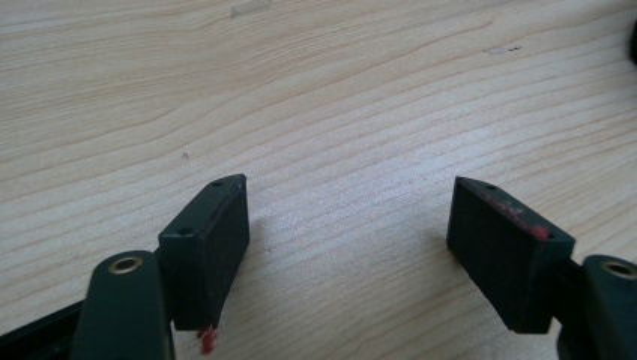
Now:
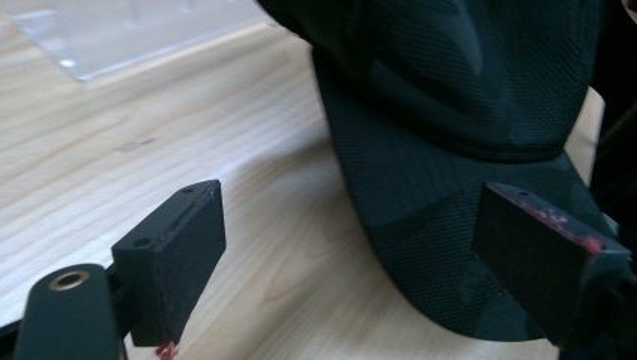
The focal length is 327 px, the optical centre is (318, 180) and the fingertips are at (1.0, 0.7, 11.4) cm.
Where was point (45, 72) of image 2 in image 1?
out of view
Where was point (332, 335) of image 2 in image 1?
out of view
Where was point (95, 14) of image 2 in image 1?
out of view
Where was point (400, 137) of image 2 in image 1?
out of view
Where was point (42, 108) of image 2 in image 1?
[415, 4]
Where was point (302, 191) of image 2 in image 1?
out of view
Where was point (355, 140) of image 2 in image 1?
out of view
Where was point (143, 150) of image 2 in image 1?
[510, 56]
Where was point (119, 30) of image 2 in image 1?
out of view
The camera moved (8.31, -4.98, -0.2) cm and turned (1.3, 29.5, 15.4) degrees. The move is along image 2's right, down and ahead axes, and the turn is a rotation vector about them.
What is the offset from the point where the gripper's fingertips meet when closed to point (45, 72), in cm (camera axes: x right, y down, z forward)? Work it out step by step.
In image 1: out of view, so can't triangulate
Estimated depth: about 18.7 cm
Right of the camera: about -15.8 cm
Down from the camera: about -6.2 cm
From the fingertips = (right, down, depth) - fingertips = (-15.8, -6.2, 18.7) - (1.0, 0.7, 11.4) = (-16.8, -6.9, 7.3) cm
If I closed now, would that point be between the fingertips? no
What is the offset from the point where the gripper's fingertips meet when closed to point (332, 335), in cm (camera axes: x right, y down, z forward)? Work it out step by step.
In image 1: out of view, so can't triangulate
Estimated depth: about 15.5 cm
Right of the camera = (x - centre x) * depth / focal length = (332 - 318) * 15.5 / 327 = 0.7 cm
Down from the camera = (y - centre y) * depth / focal length = (335 - 180) * 15.5 / 327 = 7.3 cm
From the fingertips = (right, down, depth) - fingertips = (0.7, 7.3, 15.5) - (1.0, 0.7, 11.4) = (-0.3, 6.6, 4.1) cm
If I closed now, would that point be between the fingertips? no
